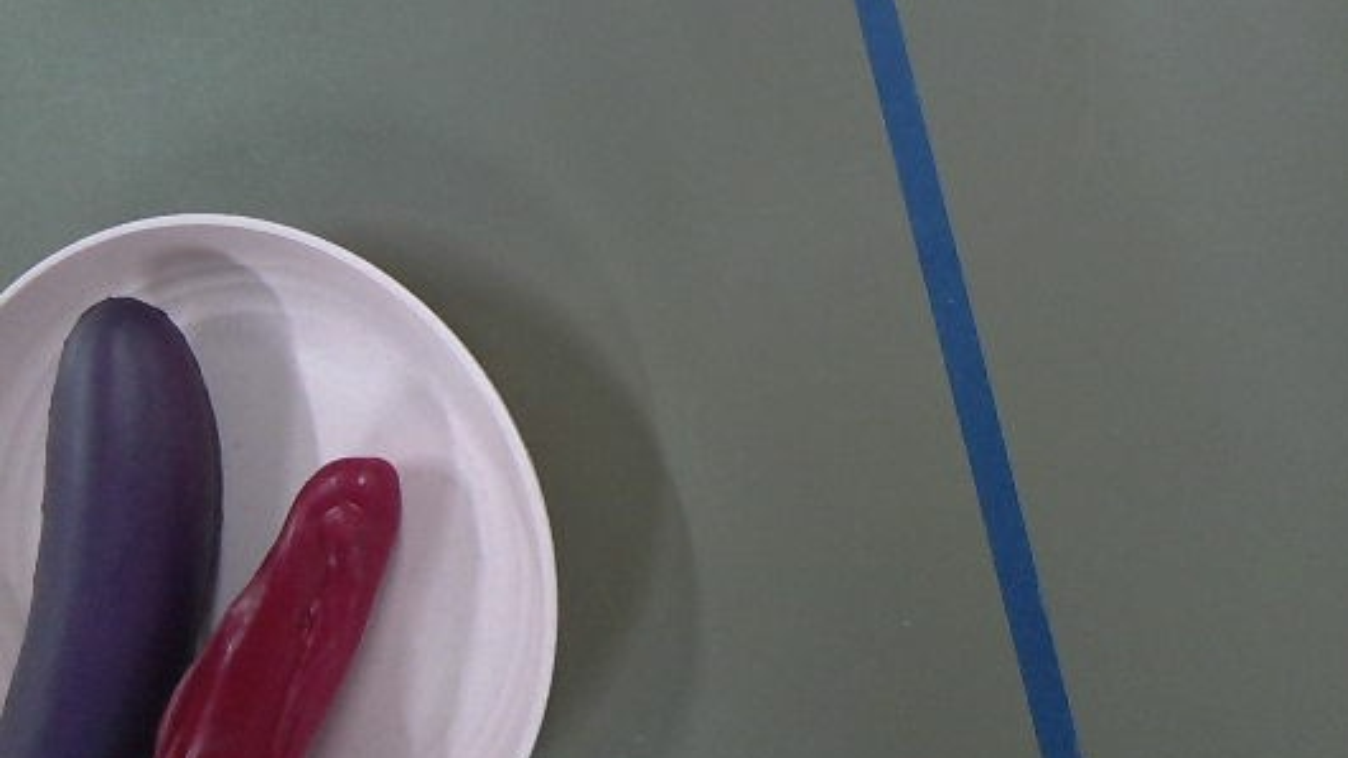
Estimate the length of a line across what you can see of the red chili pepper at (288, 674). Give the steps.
Actual size ≈ 3.6 cm
Opposite edges: (207, 644), (340, 694)
Size in the image = sqrt((340 - 207)^2 + (694 - 644)^2) = 142 px
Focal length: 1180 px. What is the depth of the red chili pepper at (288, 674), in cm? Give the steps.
Distance from the camera = focal length * actual size / size in the image = 1180 * 3.6 / 142 = 29.9 cm
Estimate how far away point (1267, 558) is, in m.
0.294
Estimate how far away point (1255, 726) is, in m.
0.295
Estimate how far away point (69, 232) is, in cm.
35.6
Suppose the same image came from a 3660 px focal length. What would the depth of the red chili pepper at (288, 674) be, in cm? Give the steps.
Distance from the camera = focal length * actual size / size in the image = 3660 * 3.6 / 142 = 92.8 cm
